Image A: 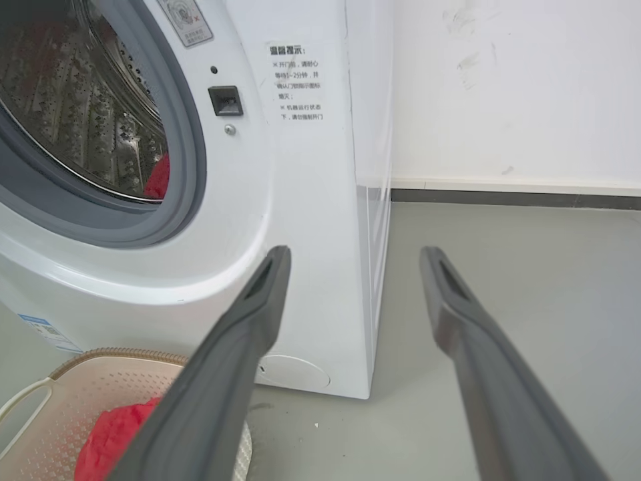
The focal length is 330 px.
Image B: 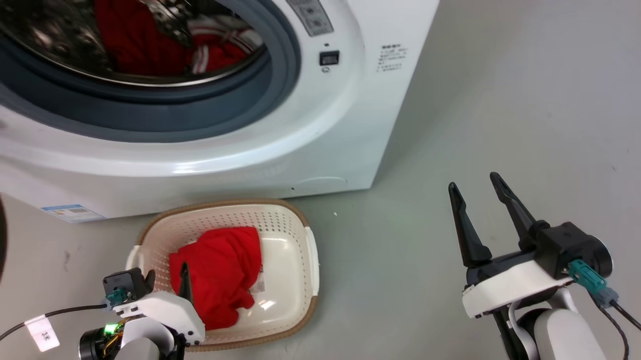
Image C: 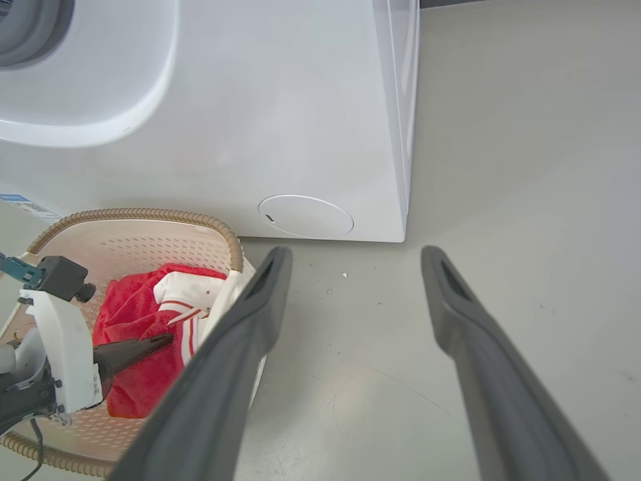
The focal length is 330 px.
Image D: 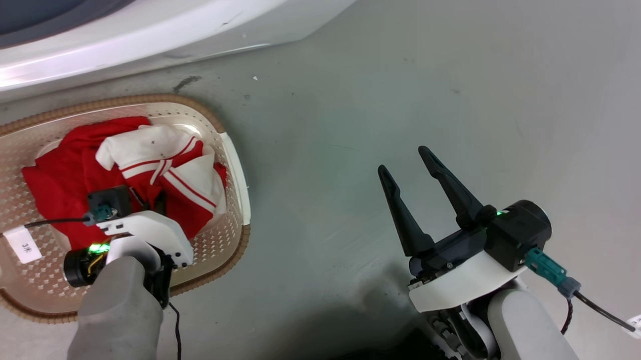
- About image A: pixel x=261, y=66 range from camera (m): 0.21
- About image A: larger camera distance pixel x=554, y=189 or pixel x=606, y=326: pixel x=554, y=189
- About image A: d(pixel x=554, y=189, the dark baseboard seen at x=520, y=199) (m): 0.08
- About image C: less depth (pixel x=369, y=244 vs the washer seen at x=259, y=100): washer seen at x=259, y=100
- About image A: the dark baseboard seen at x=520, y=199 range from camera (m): 0.84
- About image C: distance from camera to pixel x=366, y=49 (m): 0.19
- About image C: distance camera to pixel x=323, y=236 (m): 0.44
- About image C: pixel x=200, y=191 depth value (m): 0.38
